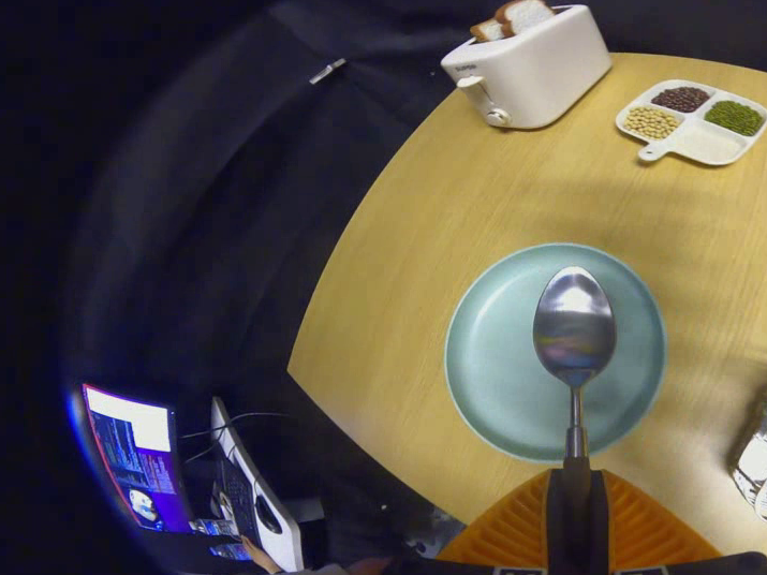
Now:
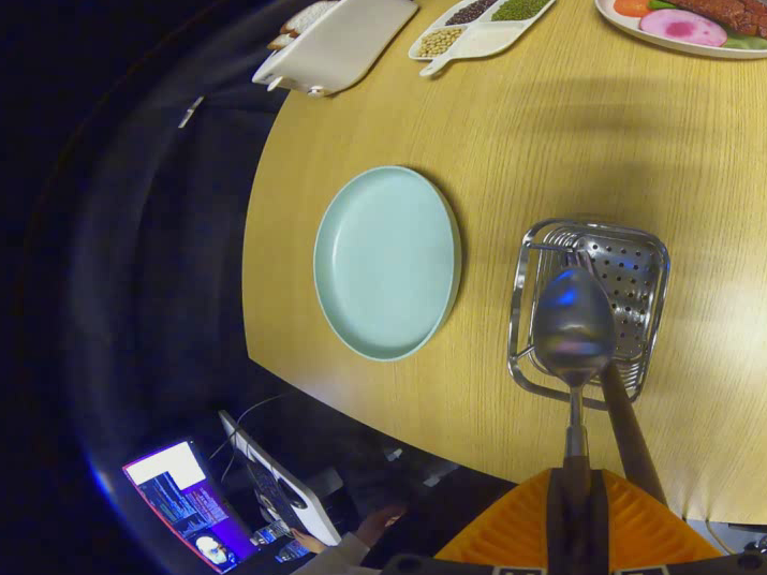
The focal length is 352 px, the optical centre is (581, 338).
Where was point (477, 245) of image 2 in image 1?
[671, 365]
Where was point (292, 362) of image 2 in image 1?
[351, 405]
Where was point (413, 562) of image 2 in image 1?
on the gripper
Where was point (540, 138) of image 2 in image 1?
[754, 276]
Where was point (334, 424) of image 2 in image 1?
[339, 468]
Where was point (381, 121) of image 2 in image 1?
[571, 190]
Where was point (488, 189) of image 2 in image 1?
[696, 312]
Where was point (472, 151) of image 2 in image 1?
[684, 266]
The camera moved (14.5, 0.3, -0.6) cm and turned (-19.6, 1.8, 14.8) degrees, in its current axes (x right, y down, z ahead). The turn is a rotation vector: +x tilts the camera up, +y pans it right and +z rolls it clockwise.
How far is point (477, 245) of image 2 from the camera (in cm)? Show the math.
Match in image 1: (671, 365)
Lens distortion: too large to triangulate
Depth ≈ 28.0 cm
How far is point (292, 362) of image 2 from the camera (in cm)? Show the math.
Match in image 1: (351, 405)
Lens distortion: too large to triangulate
Depth ≈ 39.3 cm
